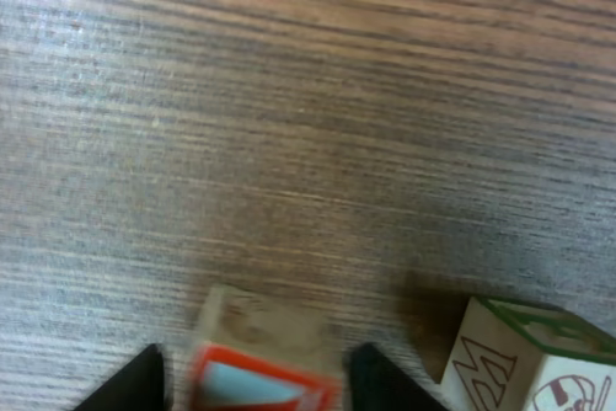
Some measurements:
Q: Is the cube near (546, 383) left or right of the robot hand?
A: Right
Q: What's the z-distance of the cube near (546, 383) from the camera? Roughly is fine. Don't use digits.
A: Eight centimetres
